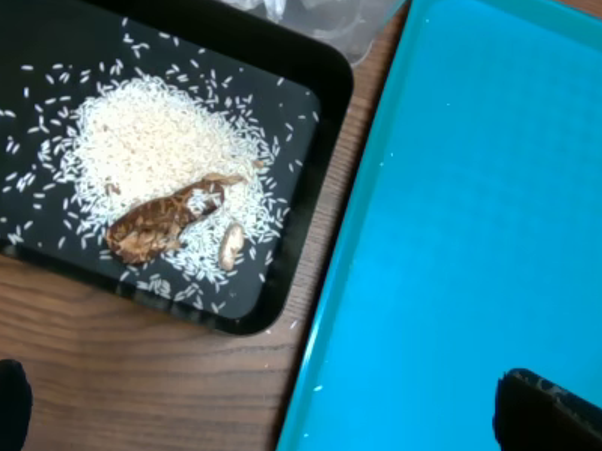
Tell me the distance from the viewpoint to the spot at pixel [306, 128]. Its depth is about 33.1 cm.
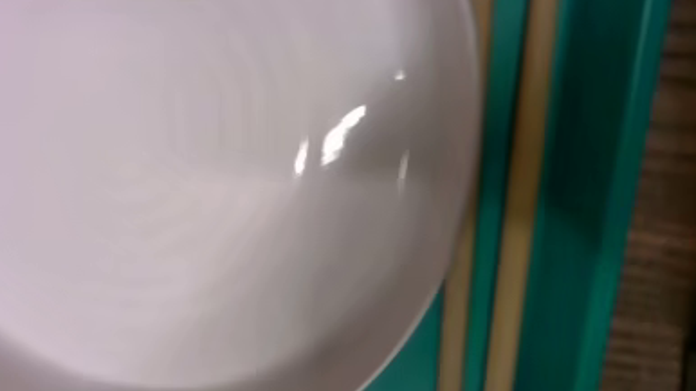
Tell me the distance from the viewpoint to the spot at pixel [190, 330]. Its depth is about 16.0 cm.
